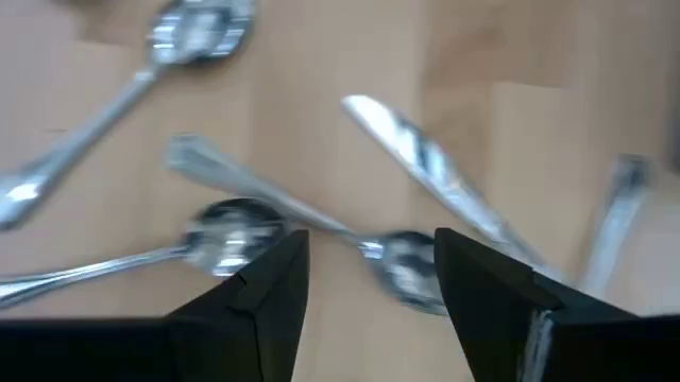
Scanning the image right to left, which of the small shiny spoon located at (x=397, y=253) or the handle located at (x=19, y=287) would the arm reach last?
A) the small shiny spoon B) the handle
B
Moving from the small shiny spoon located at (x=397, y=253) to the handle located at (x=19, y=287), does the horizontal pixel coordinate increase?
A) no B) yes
A
